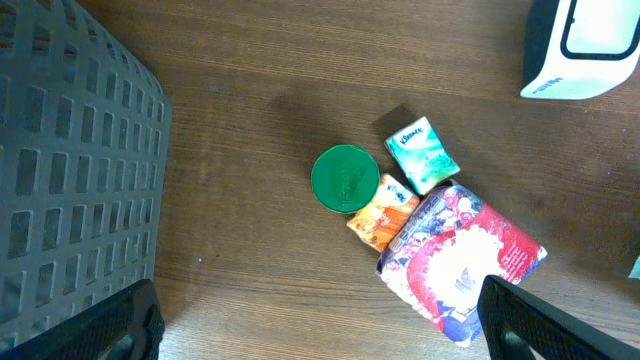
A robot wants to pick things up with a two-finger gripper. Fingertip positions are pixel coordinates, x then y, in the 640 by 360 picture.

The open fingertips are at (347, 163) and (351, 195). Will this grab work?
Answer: No

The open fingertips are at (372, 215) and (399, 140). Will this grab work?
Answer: No

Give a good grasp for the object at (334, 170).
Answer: [[319, 147], [369, 213]]

